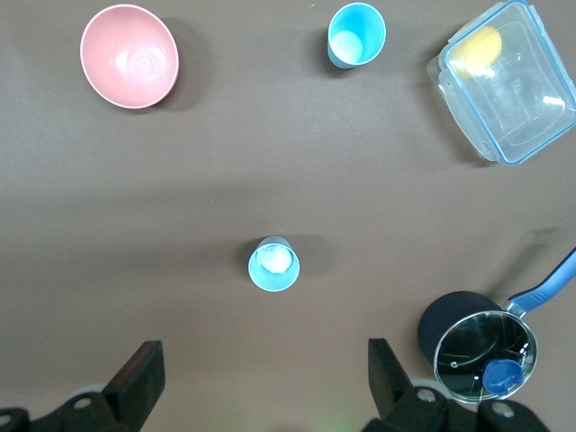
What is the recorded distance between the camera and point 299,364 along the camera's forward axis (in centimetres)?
65.2

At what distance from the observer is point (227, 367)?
2.132ft

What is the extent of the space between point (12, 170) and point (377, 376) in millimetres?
661

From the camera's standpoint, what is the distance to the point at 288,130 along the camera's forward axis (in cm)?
55.8

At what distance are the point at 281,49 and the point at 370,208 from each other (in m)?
0.291

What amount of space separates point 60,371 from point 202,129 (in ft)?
1.716

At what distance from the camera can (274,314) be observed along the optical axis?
0.629 metres

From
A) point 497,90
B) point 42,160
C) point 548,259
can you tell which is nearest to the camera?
point 497,90

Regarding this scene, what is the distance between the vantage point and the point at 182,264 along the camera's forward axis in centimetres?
60.3

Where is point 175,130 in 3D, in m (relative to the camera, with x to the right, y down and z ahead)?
(-0.183, -0.138, 0.553)

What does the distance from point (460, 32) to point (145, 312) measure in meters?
0.669

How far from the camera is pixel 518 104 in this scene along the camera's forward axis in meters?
0.518

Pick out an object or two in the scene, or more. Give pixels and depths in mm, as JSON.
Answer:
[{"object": "paler cup", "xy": [273, 263], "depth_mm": 582}]

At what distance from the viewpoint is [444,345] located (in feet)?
1.997

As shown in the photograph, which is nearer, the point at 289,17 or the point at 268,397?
the point at 289,17

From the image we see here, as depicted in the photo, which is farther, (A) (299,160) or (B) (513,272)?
(B) (513,272)

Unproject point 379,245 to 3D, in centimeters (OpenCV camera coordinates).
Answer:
(15.5, 4.8, 60.4)

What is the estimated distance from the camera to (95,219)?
0.581 m
